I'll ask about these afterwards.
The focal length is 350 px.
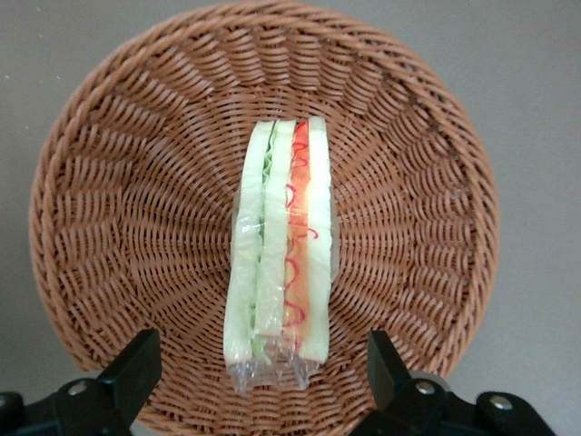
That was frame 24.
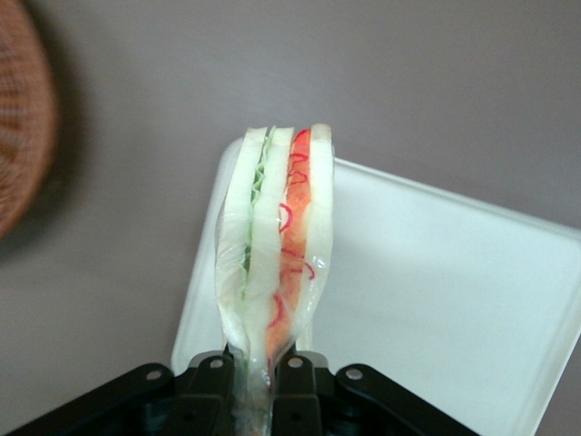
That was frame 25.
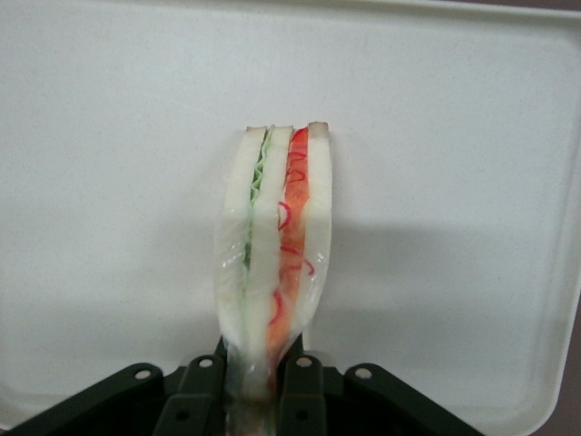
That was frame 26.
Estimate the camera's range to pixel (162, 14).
191 mm
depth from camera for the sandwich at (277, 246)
138 mm
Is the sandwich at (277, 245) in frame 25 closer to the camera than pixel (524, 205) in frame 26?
Yes
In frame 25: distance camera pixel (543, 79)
316 mm
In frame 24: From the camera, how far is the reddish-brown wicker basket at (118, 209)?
256 mm
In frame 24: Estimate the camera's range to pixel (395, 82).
207 mm
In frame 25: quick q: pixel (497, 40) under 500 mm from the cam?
Yes
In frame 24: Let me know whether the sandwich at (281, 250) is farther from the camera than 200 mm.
No
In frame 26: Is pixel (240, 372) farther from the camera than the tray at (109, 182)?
No
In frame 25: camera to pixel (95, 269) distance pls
351 mm
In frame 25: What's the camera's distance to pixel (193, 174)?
336 mm
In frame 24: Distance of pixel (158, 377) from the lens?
148 mm
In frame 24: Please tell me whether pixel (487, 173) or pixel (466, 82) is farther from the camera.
Pixel (466, 82)
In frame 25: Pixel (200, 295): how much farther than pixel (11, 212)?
64 mm
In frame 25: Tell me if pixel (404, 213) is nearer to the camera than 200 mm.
No
